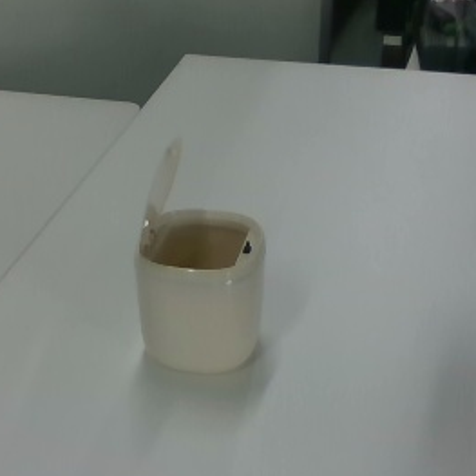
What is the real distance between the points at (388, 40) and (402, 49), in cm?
1.8
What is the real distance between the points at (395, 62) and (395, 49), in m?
0.013
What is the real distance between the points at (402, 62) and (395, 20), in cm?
5.4
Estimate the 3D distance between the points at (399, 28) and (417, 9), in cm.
12.3
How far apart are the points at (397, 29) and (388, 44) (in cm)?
3.1
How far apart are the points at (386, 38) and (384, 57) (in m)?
0.018
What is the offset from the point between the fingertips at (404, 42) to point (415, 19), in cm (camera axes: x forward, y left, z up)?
2.5, -1.7, 3.0
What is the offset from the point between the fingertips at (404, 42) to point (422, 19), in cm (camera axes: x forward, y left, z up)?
2.2, -2.4, 3.0
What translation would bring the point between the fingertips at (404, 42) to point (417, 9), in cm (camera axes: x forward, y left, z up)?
1.9, -1.7, 3.7
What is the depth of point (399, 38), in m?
1.012
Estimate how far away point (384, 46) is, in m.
1.029
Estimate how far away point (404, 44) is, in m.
1.020
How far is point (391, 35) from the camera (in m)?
1.012
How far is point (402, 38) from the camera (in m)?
1.018
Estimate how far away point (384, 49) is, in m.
1.031
